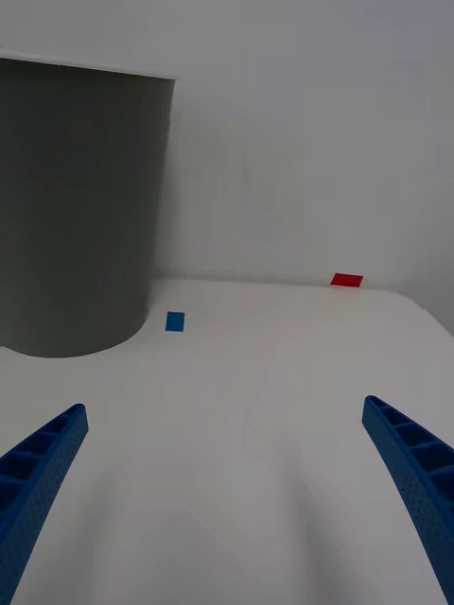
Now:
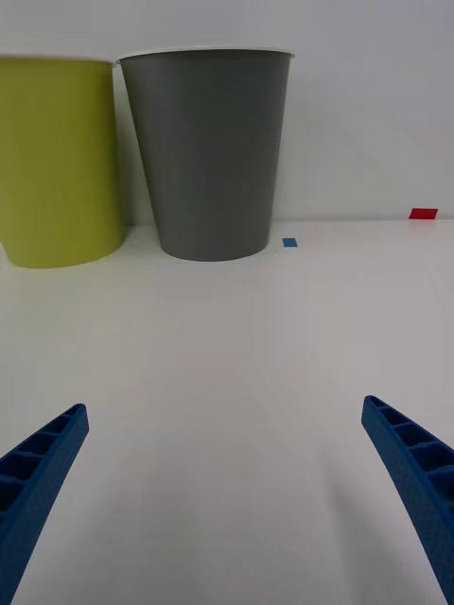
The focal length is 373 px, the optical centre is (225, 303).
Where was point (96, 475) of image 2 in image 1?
out of view
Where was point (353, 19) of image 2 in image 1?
[277, 39]
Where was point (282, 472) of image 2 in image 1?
out of view
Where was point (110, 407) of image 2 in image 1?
out of view
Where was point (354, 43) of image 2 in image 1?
[277, 69]
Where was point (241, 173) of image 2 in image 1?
[92, 244]
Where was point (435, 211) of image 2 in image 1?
[360, 278]
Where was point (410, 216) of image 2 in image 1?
[332, 282]
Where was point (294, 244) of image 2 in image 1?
[183, 321]
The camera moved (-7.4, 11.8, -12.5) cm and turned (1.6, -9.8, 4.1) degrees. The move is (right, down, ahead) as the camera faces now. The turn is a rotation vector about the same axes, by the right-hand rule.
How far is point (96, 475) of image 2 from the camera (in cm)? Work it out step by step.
Match in image 1: out of view, so can't triangulate
Depth by eye ~ 20.5 cm
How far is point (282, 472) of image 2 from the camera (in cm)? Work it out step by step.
Match in image 1: out of view, so can't triangulate
Depth by eye ~ 20.5 cm
